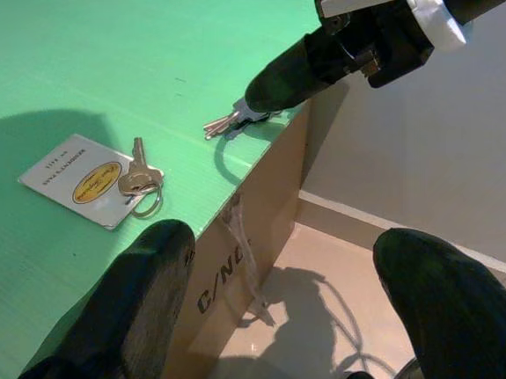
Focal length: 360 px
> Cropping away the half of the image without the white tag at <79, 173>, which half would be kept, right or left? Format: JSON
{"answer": "left"}
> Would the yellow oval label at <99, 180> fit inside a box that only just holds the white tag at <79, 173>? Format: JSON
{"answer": "yes"}
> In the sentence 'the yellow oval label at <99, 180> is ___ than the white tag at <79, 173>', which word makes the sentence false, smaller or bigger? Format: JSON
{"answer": "bigger"}
